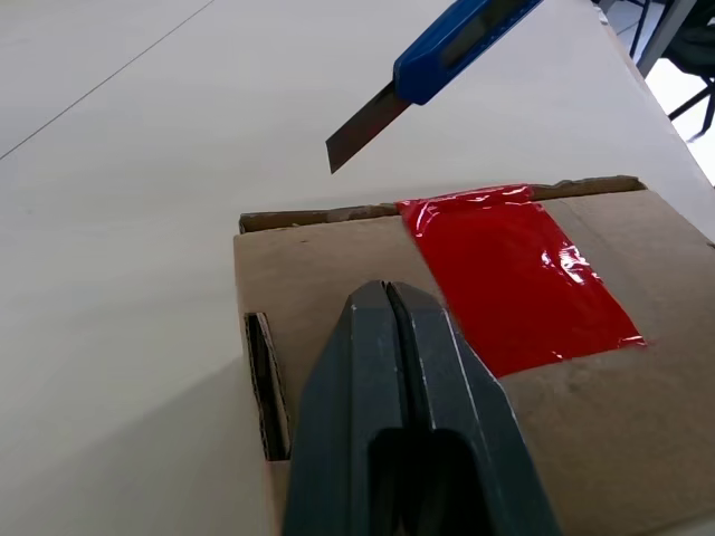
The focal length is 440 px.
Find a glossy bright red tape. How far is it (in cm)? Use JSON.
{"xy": [530, 304], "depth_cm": 10.9}
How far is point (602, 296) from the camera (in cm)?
11.3
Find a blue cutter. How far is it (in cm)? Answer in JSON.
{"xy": [467, 28], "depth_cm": 9.3}
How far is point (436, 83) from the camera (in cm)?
10.3
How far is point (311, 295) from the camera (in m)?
0.105
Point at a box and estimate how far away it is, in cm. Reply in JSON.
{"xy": [617, 423], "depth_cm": 9.0}
